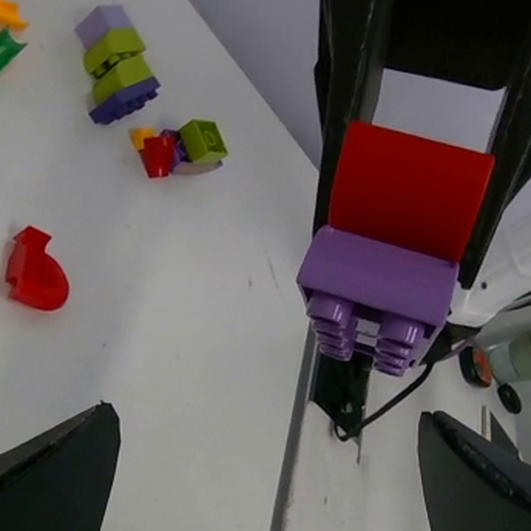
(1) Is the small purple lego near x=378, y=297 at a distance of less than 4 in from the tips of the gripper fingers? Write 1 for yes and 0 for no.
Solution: 1
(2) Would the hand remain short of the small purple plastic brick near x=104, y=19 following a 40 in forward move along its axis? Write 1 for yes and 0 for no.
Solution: 0
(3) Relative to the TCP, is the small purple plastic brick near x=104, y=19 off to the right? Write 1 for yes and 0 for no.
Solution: 0
